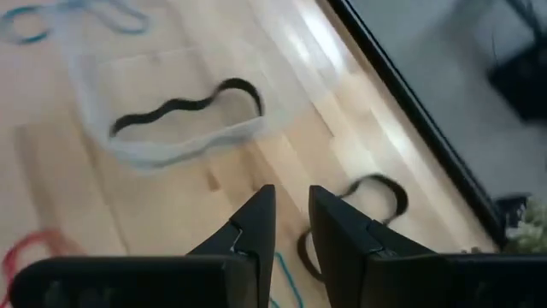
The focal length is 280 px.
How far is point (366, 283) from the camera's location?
0.206 feet

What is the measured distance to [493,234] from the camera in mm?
330

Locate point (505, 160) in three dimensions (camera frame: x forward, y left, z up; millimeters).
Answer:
(1779, -1508, -50)

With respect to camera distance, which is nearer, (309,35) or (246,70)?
(246,70)

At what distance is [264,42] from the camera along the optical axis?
34.5 centimetres

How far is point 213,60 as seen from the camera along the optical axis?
30.8 cm

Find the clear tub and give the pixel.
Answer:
[171, 146]

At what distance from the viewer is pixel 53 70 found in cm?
24.6

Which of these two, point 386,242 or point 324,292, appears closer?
point 386,242

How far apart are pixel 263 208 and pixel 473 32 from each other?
295.8 cm

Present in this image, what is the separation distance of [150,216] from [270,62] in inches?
8.53

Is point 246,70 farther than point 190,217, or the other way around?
point 246,70

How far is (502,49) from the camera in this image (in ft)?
7.06

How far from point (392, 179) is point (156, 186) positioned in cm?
25.4

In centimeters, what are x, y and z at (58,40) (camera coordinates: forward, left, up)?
(25.9, 20.1, 10.5)

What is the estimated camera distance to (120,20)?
290mm

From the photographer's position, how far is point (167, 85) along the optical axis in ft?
0.91

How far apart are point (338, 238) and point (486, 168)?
207.2cm
